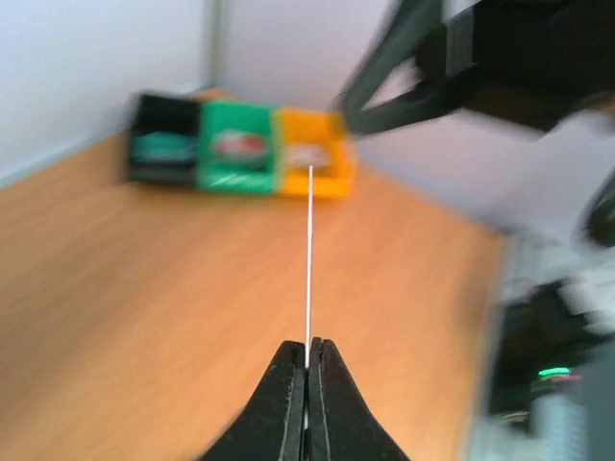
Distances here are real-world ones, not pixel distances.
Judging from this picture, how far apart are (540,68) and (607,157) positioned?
1.958ft

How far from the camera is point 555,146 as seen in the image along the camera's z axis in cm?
62.7

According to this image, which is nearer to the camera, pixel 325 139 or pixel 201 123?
pixel 201 123

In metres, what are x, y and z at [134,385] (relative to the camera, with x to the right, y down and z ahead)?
(-0.180, 0.167, 0.395)

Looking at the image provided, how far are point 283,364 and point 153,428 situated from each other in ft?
1.220

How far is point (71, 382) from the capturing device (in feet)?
1.265

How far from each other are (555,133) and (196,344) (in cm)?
64.1

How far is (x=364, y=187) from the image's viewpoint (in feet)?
2.252

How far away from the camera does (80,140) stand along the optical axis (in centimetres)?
62.3

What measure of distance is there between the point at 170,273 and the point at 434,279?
0.384 m

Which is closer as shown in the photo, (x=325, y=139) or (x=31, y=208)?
(x=31, y=208)

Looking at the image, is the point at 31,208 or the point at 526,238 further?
the point at 526,238

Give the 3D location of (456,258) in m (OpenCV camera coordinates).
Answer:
(0.248, 0.051, 0.610)

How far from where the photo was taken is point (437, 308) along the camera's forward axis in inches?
21.11

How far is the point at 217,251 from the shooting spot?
20.96 inches

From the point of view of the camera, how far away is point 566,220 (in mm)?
692

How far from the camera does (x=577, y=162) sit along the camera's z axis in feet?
2.055

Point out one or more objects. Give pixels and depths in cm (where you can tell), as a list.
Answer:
- yellow bin [312, 158]: 69.4 cm
- credit card [307, 270]
